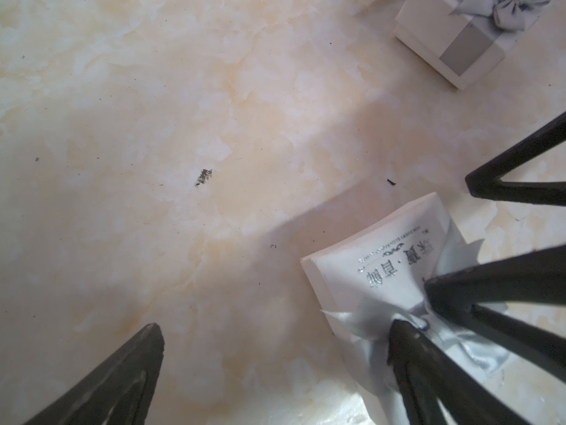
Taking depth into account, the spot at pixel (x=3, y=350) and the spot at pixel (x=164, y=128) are thirteen centimetres apart.
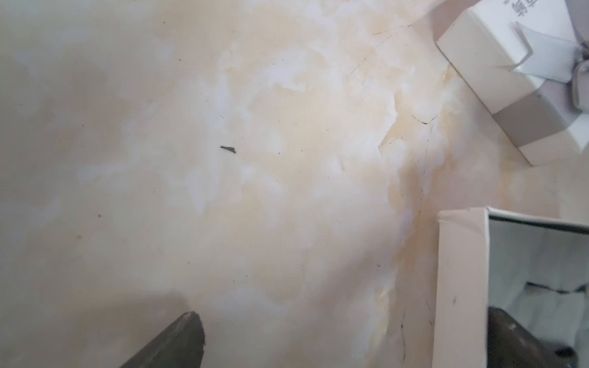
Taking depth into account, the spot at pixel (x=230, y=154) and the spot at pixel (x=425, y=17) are eleven centimetres apart.
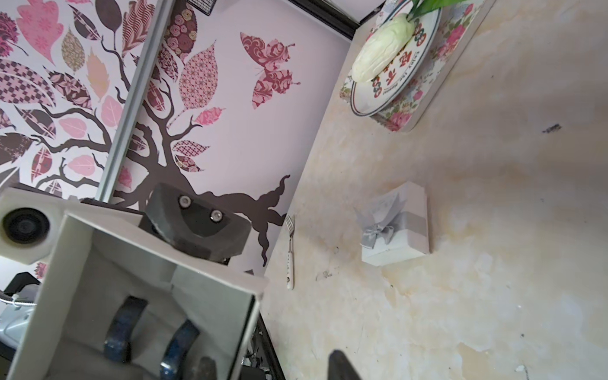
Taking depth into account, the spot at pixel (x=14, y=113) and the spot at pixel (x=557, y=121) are ninety centimetres apart.
